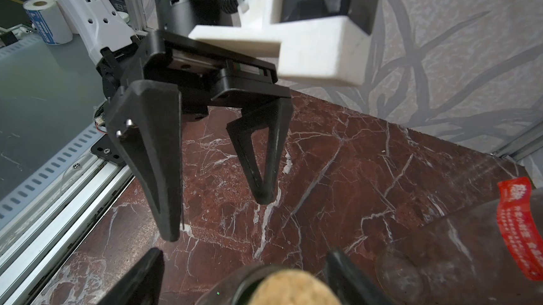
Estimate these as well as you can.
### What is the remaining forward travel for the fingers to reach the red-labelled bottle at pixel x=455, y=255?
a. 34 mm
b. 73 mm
b

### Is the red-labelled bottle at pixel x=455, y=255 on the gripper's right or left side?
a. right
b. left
a

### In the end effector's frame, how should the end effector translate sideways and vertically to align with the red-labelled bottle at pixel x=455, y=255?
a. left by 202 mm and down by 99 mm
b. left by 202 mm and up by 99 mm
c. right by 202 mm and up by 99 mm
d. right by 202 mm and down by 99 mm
d

